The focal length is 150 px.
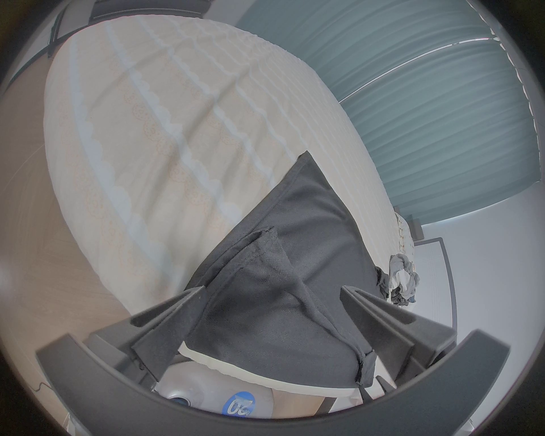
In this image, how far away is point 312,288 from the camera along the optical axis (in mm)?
179

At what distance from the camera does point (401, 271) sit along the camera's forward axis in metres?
0.509

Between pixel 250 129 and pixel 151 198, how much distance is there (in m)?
0.159

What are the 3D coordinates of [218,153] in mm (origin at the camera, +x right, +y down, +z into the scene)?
(-60, -70, 149)

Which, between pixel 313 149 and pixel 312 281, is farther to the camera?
pixel 313 149

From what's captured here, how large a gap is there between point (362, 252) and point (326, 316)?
8.56 inches

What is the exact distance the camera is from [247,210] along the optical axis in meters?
0.157

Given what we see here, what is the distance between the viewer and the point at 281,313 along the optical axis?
0.467 ft

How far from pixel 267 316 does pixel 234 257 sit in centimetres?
7.2

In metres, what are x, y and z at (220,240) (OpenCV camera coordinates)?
(-0.047, 0.021, 0.131)

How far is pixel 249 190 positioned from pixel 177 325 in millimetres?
140

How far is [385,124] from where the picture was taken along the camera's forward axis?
1035mm

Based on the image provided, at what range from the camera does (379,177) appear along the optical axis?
1006mm

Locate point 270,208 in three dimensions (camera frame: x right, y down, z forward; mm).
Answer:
(-2, -11, 170)

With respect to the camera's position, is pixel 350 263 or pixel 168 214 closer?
pixel 168 214

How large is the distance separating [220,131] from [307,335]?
27.5 centimetres

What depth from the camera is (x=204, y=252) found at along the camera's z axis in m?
0.119

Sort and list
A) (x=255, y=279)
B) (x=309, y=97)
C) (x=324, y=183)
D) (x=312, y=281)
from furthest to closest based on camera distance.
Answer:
(x=309, y=97)
(x=324, y=183)
(x=312, y=281)
(x=255, y=279)

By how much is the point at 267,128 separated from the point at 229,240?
0.186m

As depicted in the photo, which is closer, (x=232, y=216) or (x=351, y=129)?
(x=232, y=216)

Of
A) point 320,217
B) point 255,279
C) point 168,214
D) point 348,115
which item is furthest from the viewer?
point 348,115

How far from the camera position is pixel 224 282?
0.376ft

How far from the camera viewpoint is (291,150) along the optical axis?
0.794ft
